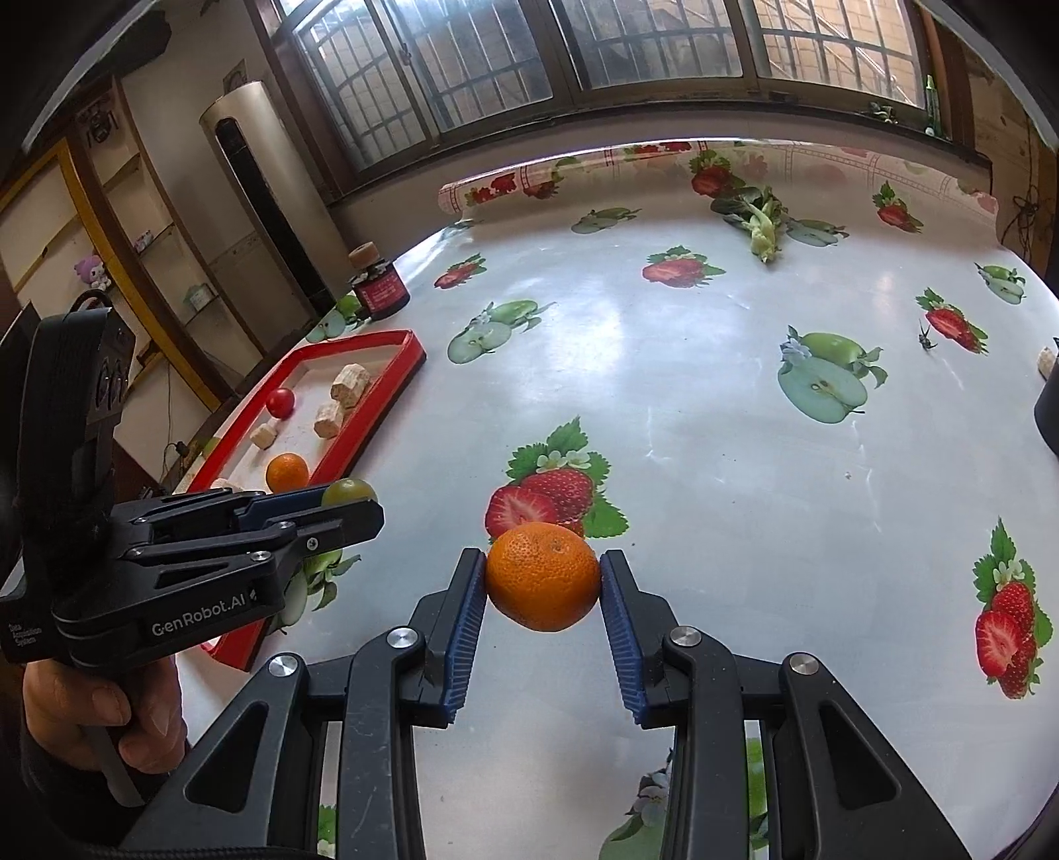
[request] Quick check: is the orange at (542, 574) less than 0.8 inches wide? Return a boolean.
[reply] false
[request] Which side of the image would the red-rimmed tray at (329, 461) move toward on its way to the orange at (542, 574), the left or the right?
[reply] right
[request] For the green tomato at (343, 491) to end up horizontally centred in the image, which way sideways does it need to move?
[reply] right
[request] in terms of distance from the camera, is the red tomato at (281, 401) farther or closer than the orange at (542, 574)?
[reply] farther
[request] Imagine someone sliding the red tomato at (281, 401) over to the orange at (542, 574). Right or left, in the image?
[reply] right
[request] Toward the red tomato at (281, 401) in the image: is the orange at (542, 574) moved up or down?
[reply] up
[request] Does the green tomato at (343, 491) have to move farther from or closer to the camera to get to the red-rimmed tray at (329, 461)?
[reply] farther
